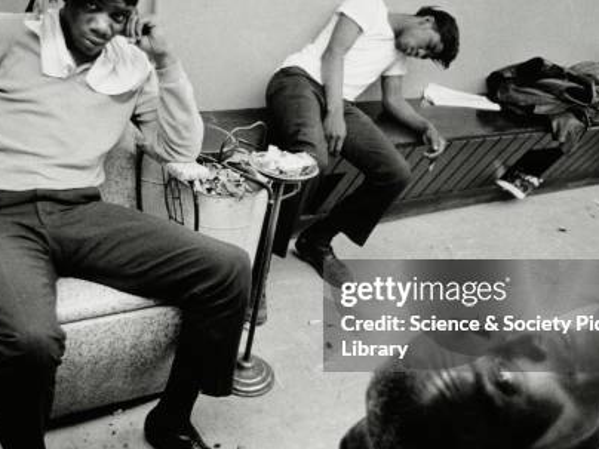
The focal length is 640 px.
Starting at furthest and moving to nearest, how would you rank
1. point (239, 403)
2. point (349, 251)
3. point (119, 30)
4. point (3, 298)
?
point (349, 251) → point (239, 403) → point (119, 30) → point (3, 298)

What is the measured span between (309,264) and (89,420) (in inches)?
48.6

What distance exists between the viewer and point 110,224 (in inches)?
63.7

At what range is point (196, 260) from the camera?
1.58 metres

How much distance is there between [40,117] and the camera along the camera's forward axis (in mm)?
1621

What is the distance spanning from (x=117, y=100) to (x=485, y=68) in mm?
2589

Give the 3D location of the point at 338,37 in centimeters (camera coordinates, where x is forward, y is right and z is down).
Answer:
(263, 16, -76)

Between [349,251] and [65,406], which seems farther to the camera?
[349,251]

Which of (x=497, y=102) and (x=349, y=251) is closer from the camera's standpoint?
(x=349, y=251)

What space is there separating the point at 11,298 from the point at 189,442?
0.62 metres

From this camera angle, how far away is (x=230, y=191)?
1915 mm

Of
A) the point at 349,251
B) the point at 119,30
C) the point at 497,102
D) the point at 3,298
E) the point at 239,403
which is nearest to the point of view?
the point at 3,298

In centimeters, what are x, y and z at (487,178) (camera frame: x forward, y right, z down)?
(357, 100, -25)

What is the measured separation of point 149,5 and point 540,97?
2135 mm

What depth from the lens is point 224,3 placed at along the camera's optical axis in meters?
2.63

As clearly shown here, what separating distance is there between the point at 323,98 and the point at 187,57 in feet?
1.95

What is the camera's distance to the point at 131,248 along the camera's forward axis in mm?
1591

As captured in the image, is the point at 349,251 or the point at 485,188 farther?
the point at 485,188

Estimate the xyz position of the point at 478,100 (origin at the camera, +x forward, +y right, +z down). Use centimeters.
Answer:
(351, 94, -66)

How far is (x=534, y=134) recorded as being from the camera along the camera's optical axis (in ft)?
10.9

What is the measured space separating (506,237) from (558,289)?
2.81 feet

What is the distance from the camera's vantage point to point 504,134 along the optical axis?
3.19m

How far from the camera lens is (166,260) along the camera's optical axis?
1.58m
